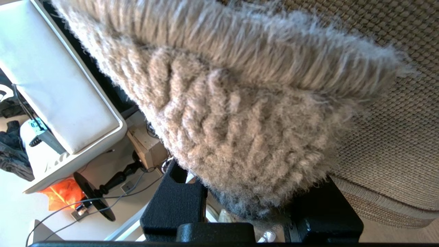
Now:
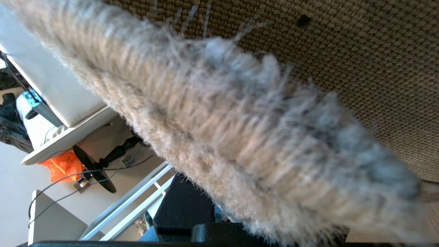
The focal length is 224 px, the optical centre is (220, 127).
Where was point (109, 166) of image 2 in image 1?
[109, 192]
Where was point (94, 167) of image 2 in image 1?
[94, 194]
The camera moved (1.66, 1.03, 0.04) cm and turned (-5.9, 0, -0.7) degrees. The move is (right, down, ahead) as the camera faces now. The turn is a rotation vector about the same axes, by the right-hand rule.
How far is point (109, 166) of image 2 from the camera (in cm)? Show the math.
In image 1: (109, 192)
Lens distortion: small
Corrected for the turn = (109, 192) rotated by (5.9, 0, 0.7) degrees = (111, 166)
Shift in x = 111 - 109 = 2 px, too small to triangulate
Estimated depth ≈ 153.5 cm
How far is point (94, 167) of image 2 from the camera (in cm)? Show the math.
In image 1: (94, 194)
Lens distortion: small
Corrected for the turn = (94, 194) rotated by (5.9, 0, 0.7) degrees = (96, 168)
Shift in x = 96 - 94 = 2 px, too small to triangulate
Estimated depth ≈ 143.8 cm
